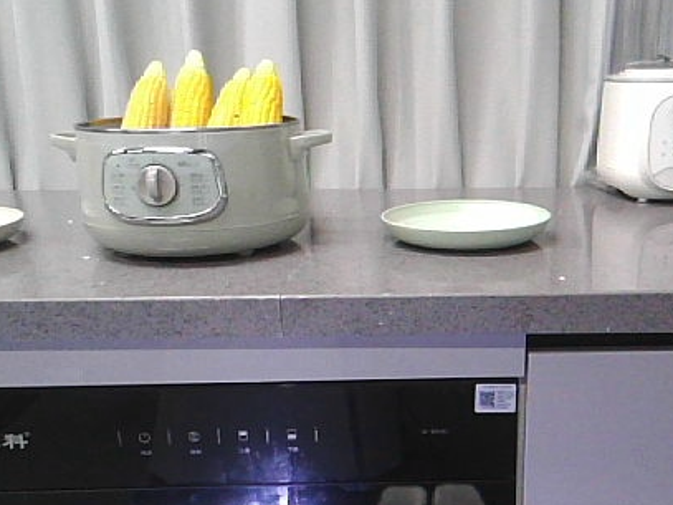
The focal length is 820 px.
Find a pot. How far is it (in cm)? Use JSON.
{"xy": [179, 192], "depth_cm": 85.3}
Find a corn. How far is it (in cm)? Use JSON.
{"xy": [151, 95], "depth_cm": 98.6}
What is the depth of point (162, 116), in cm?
99.0
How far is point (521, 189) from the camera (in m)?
1.344
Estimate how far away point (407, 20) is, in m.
1.287
